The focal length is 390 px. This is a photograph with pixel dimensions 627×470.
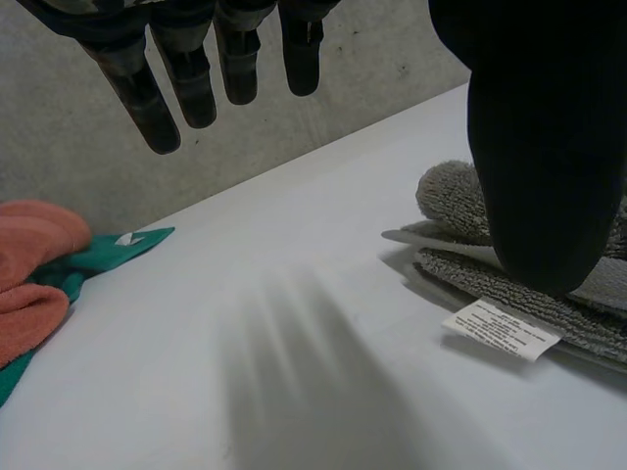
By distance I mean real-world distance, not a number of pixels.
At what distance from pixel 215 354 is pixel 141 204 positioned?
498 mm

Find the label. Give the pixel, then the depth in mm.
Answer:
(500, 330), 194 mm

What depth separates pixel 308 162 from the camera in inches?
26.91

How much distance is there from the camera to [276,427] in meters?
0.205

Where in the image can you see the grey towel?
[549, 295]

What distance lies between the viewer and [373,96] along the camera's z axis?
75.2 cm

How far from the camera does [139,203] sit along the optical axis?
69.0 cm

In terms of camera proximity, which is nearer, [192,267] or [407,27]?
[192,267]

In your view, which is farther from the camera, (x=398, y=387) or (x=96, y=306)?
(x=96, y=306)

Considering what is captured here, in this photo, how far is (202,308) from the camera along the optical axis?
0.348 metres

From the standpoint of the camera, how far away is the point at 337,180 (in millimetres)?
527

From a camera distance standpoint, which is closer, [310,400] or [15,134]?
[310,400]

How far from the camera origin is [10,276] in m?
0.418

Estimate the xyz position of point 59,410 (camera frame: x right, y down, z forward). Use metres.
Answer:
(-0.192, 0.130, 0.287)

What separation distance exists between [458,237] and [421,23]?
2.122ft

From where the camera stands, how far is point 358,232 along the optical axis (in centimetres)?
37.0

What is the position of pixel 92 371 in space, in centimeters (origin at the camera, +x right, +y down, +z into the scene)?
(-18.5, 11.2, 31.8)

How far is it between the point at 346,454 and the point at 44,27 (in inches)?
27.86

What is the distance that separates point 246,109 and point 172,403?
1.826 feet
